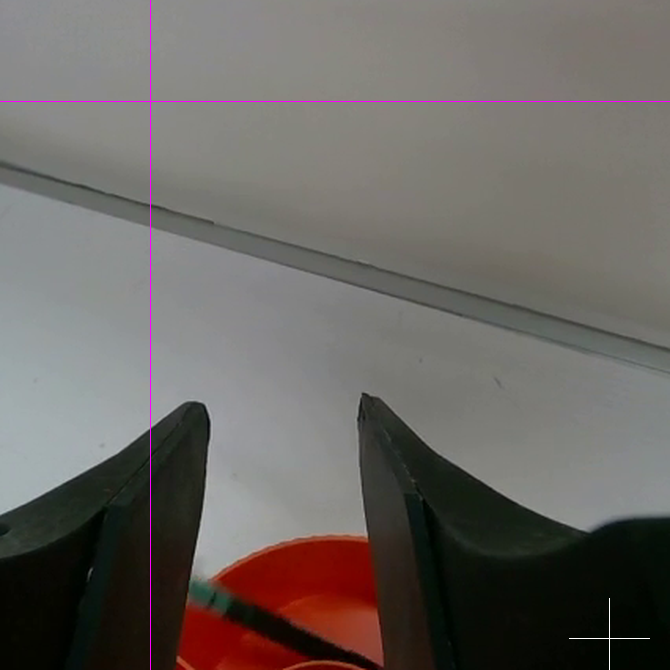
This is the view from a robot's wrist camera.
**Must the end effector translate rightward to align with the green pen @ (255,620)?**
No

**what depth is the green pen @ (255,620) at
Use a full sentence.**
Looking through the camera, the green pen @ (255,620) is about 21.7 cm away.

